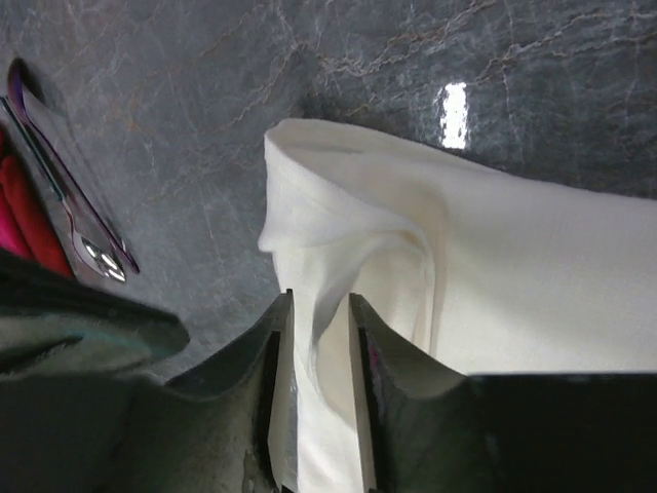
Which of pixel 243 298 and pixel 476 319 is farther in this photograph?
pixel 243 298

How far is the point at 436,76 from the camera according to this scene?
0.137 meters

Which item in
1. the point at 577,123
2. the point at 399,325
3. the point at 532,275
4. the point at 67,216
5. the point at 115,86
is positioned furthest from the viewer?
the point at 67,216

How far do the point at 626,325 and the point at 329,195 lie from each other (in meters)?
0.108

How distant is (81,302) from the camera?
0.482ft

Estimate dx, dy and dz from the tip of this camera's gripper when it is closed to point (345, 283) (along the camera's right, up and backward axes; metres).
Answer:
(0.009, 0.006, -0.009)

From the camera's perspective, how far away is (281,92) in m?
0.181

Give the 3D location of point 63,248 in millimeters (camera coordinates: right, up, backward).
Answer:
(-303, -1, -457)

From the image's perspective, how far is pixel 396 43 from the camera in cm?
14.1

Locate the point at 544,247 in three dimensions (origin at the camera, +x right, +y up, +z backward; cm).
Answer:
(7.3, 0.0, -13.3)

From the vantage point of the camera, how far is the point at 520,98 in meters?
0.124

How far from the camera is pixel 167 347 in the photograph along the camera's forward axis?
0.157 m

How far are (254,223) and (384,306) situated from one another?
95 mm

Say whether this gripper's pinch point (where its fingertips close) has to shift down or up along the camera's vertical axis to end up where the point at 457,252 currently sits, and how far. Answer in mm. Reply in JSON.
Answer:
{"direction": "up", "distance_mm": 19}

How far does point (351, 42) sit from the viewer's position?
151mm

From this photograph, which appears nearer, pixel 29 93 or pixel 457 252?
pixel 457 252

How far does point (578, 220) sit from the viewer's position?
0.413ft

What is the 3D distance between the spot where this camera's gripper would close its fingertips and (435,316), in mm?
49

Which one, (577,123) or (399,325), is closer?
(577,123)

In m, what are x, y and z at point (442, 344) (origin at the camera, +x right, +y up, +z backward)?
(0.049, -0.041, -0.167)

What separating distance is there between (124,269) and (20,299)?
24.6 cm

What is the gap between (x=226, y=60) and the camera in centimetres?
19.3

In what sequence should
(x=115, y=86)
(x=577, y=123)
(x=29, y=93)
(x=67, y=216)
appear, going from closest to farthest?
(x=577, y=123)
(x=115, y=86)
(x=29, y=93)
(x=67, y=216)

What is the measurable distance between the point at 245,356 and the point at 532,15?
0.122 metres

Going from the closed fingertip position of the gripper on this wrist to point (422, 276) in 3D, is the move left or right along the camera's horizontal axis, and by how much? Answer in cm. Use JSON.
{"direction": "right", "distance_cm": 4.0}

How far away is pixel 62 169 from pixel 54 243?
128 millimetres

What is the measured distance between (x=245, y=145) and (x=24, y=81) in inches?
10.96
